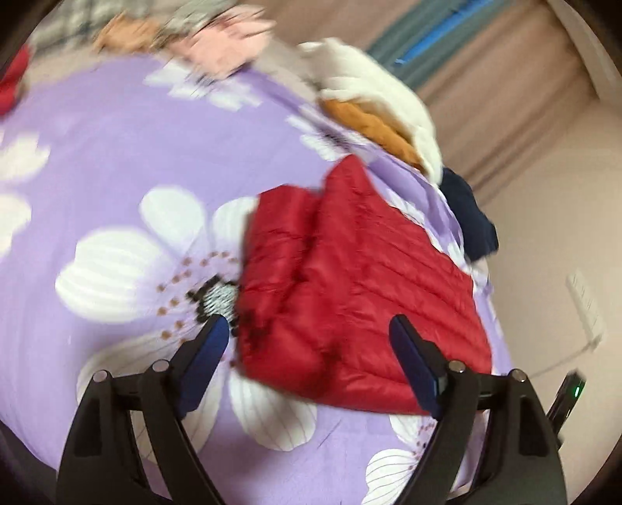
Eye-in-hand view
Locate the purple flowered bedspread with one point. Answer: <117, 155>
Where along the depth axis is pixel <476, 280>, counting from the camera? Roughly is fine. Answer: 68 cm
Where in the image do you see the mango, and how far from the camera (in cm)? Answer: I don't see the mango anywhere in the frame.
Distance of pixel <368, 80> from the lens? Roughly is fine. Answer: 51 cm
